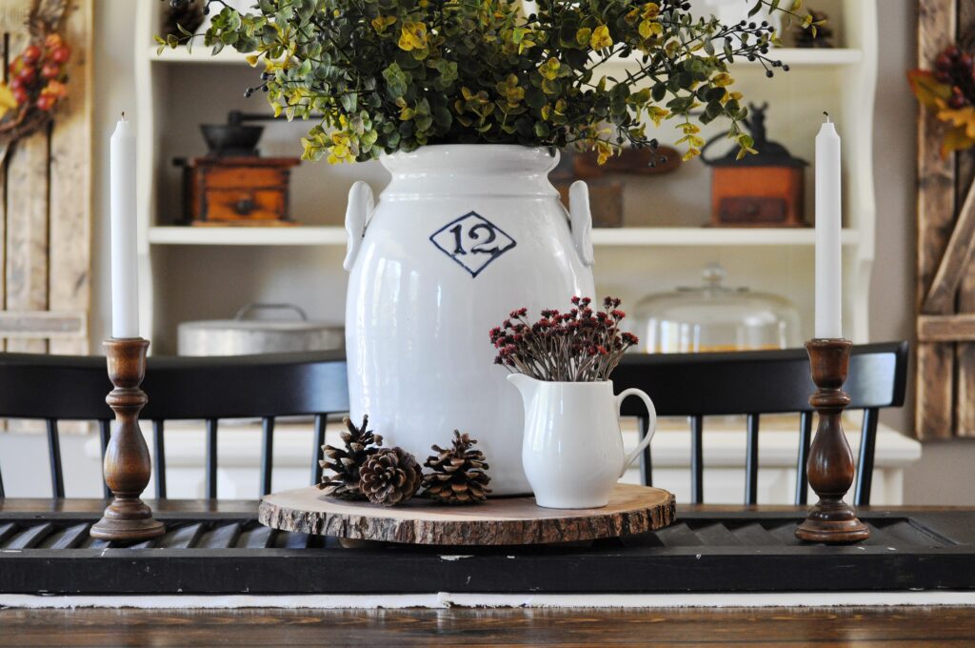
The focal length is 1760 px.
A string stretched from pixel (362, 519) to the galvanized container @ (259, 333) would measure one hundred seventy-five centimetres.
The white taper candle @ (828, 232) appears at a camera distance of one hundred seventy-four centimetres.
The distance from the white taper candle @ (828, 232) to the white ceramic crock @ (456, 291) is thirty-seven centimetres.
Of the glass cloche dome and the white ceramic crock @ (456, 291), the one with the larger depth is the glass cloche dome.
